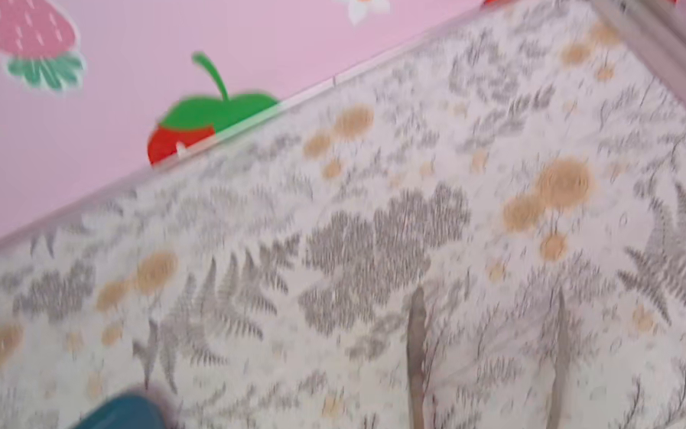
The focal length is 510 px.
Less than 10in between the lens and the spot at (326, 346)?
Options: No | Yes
No
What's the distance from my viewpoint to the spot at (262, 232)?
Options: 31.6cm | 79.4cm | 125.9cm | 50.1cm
50.1cm
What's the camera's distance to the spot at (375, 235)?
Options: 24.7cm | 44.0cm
44.0cm
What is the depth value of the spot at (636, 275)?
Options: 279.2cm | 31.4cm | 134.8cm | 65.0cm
31.4cm
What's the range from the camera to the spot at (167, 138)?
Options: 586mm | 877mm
586mm
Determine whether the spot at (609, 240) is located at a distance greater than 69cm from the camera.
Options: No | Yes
No
